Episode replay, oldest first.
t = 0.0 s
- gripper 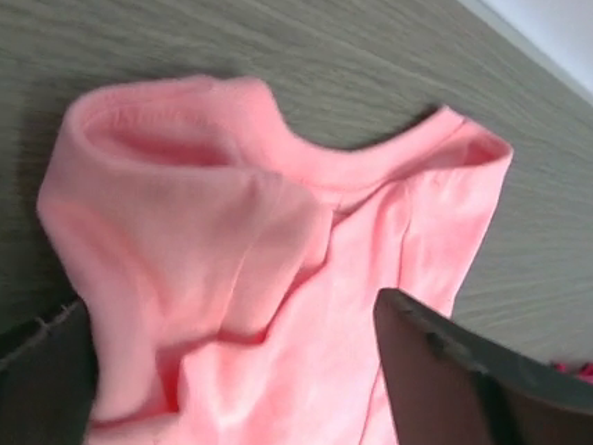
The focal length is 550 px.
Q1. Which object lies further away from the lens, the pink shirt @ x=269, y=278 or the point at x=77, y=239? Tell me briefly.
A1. The pink shirt @ x=269, y=278 is the more distant one.

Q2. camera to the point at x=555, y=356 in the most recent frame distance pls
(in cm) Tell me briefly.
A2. Somewhere near 50.1 cm.

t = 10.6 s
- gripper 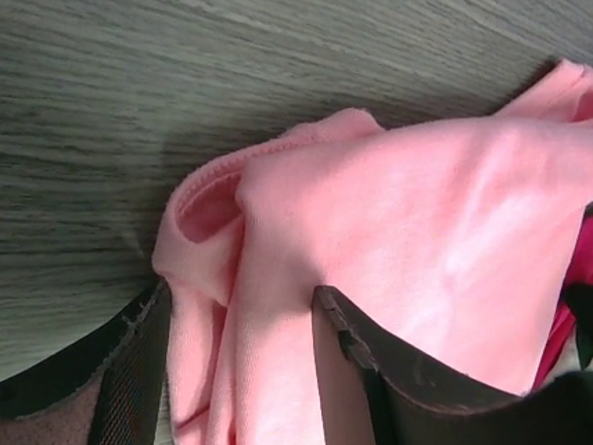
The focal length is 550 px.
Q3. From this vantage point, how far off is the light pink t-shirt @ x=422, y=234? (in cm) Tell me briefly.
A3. About 17.1 cm from the camera.

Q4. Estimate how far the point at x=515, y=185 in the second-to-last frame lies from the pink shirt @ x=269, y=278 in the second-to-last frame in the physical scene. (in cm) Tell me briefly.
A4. Just about 23.1 cm.

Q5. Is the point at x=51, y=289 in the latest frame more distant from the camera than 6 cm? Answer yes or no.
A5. Yes

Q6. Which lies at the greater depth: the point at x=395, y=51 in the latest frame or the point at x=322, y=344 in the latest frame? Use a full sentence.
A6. The point at x=395, y=51 in the latest frame is further away.

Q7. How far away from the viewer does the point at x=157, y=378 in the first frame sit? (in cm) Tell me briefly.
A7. Maybe 14.3 cm.

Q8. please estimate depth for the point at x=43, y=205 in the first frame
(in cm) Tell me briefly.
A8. That's 12.0 cm.

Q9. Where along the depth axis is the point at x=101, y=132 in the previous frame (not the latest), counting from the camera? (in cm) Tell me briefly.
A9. It's roughly 12.8 cm from the lens.

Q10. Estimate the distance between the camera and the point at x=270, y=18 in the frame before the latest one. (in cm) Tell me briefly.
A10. Roughly 16.7 cm.

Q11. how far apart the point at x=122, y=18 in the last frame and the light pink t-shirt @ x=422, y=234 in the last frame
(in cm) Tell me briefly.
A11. Somewhere around 10.6 cm.

